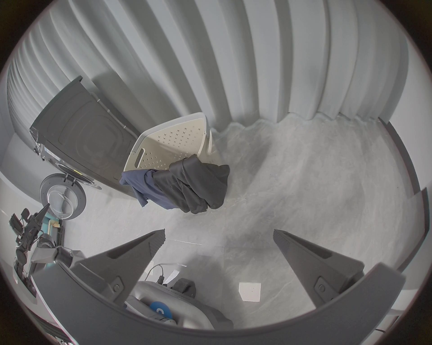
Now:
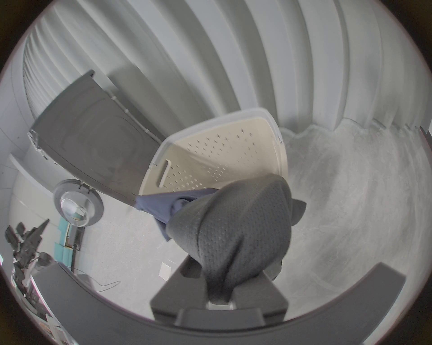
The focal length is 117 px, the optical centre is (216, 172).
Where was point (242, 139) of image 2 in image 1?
[194, 132]
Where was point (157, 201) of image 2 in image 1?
[137, 172]
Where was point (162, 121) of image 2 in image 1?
[136, 118]
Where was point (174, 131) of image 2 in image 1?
[147, 128]
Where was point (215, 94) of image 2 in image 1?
[179, 98]
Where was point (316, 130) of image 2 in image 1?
[263, 123]
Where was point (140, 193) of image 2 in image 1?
[124, 170]
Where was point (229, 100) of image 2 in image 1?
[190, 102]
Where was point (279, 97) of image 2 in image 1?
[229, 98]
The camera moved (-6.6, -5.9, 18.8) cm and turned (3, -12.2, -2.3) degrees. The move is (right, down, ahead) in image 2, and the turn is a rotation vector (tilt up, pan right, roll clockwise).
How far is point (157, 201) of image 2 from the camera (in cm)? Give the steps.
Match in image 1: (137, 172)
Lens distortion: too large to triangulate
Depth ≈ 26.4 cm
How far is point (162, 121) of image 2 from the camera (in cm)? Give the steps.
Match in image 1: (136, 118)
Lens distortion: too large to triangulate
Depth ≈ 69.7 cm
